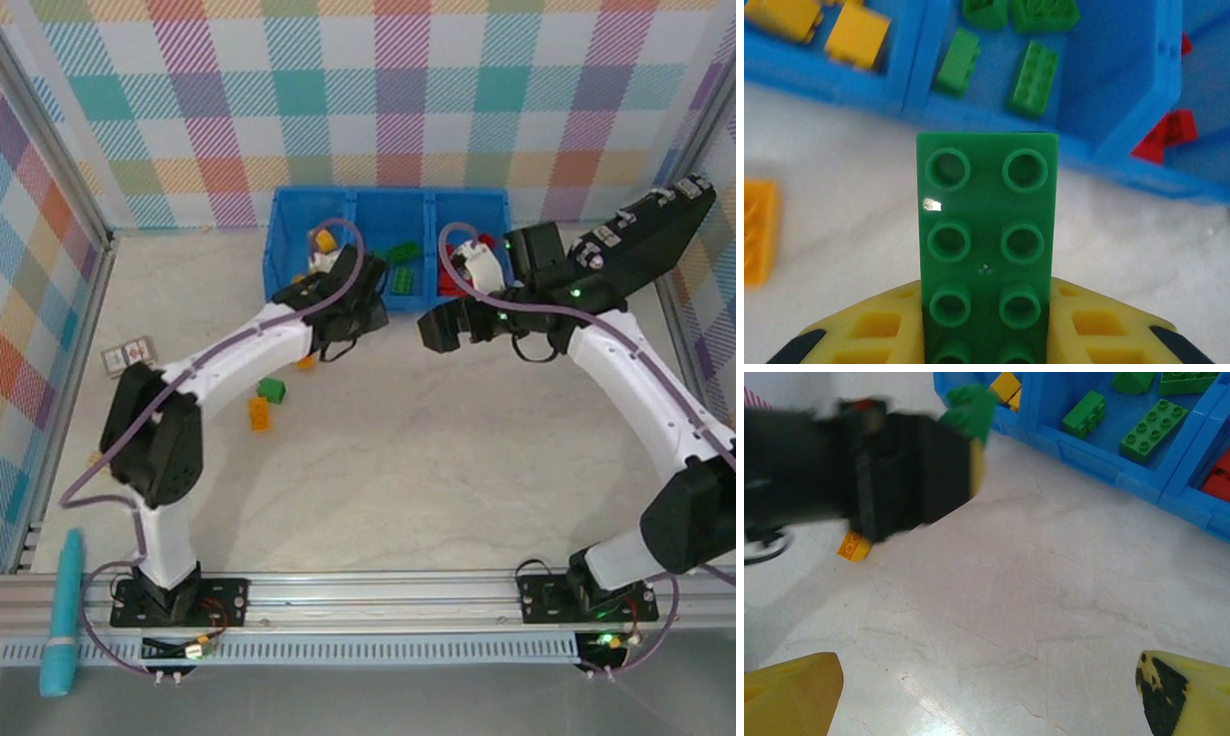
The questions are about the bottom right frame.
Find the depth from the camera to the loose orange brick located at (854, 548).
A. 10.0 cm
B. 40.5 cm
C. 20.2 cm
B
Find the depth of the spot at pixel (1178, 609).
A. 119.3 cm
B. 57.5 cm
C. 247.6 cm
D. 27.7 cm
D
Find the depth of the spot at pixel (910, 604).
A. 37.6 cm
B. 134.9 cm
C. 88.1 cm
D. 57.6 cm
A
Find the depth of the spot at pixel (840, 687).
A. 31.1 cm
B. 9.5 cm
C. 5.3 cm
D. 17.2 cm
B
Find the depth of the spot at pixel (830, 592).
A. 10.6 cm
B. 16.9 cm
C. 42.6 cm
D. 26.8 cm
C
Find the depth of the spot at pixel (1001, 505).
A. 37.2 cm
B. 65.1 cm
A
